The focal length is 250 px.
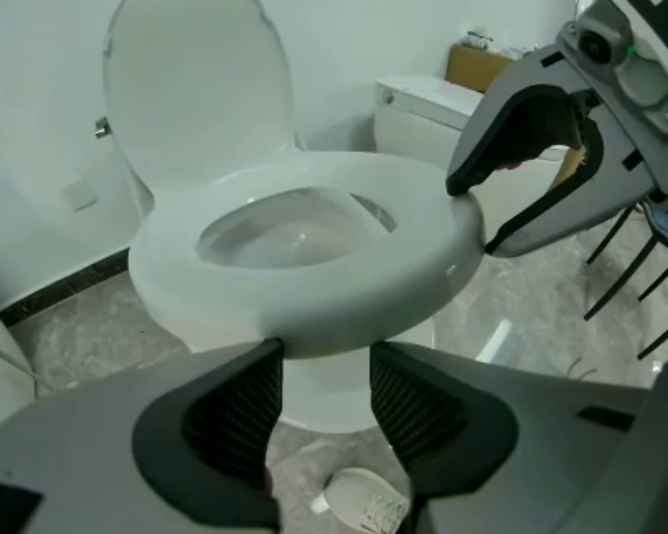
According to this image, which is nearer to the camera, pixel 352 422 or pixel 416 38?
pixel 352 422

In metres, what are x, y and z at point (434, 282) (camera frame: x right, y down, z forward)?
(0.047, 0.008, 0.116)

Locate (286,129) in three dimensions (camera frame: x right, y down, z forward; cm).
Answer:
(-10.0, -28.4, 45.9)

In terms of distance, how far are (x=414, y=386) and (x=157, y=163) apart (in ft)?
1.575

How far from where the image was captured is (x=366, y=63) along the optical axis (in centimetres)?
78.9

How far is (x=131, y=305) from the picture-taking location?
69.8cm

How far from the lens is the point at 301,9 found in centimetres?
52.0

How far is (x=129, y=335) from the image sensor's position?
636 mm

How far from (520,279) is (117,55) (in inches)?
49.53

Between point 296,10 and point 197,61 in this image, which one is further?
point 296,10

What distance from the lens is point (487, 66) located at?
2.925 ft

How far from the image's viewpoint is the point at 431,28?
0.808m

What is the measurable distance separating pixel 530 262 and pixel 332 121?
0.993 m

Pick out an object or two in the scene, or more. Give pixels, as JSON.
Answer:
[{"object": "bowl", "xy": [322, 370]}]

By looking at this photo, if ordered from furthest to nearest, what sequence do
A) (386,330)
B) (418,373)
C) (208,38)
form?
(208,38) → (386,330) → (418,373)

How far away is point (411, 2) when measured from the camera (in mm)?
661

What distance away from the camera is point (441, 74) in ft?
3.450

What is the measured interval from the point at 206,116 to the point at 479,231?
463mm
